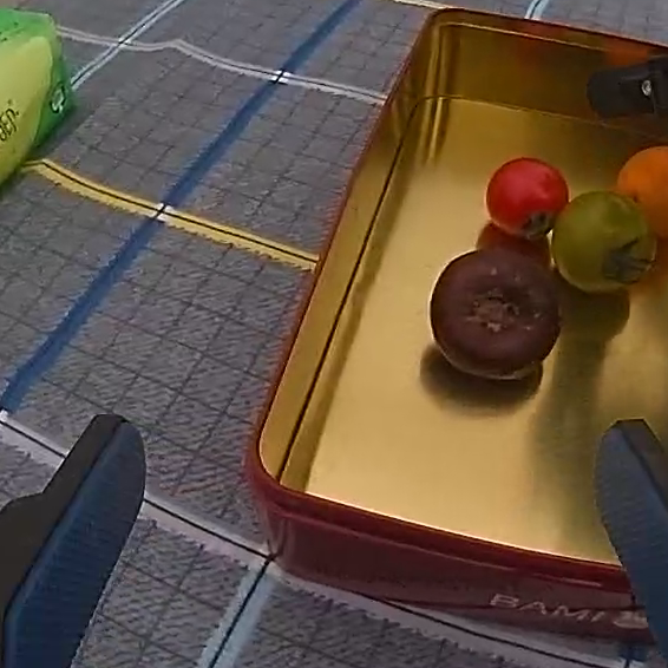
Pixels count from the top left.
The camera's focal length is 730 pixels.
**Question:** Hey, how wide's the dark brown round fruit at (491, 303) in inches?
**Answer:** In reality, the dark brown round fruit at (491, 303) is 1.6in wide.

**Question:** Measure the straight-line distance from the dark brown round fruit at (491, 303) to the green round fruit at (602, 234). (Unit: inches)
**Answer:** The straight-line distance between the dark brown round fruit at (491, 303) and the green round fruit at (602, 234) is 2.0in.

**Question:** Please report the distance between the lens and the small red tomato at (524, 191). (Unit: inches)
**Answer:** Relative to the camera, the small red tomato at (524, 191) sits at a depth of 10.3in.

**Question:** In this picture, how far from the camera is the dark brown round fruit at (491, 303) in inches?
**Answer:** The dark brown round fruit at (491, 303) sits 8.7in from the camera.

